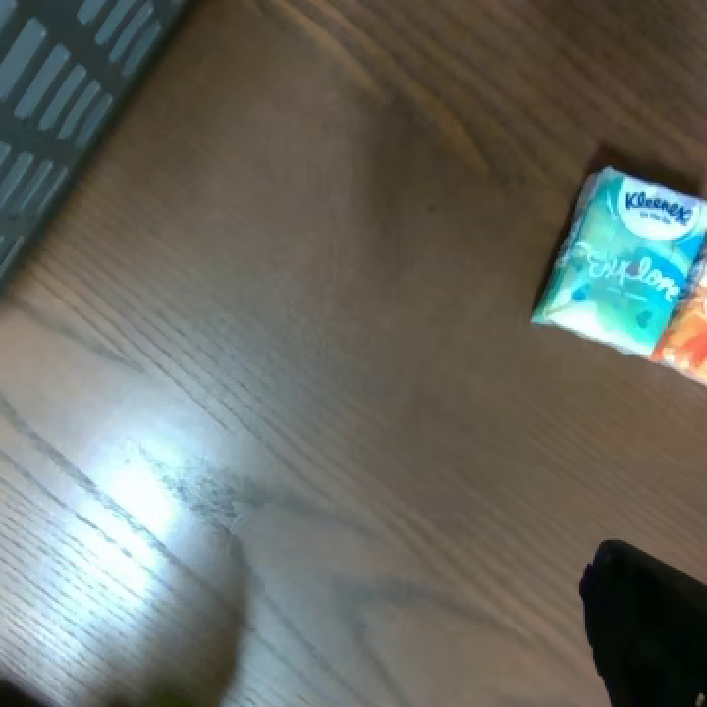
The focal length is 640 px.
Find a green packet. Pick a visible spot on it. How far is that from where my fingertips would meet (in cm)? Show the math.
Where the fingertips would meet: at (263, 580), depth ≈ 9.5 cm
Green packet: at (615, 287), depth ≈ 28.4 cm
Ahead = object depth - fingertip depth = 28.4 - 9.5 = 18.9 cm
Right of the fingertips ≈ 15.6 cm
Down from the fingertips ≈ -6.4 cm
Distance = sqrt(ahead^2 + right^2 + down^2) = sqrt(18.9^2 + 15.6^2 + (-6.4)^2) = 25.3 cm
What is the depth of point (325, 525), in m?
0.334
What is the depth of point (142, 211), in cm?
32.3
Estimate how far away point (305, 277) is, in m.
0.322
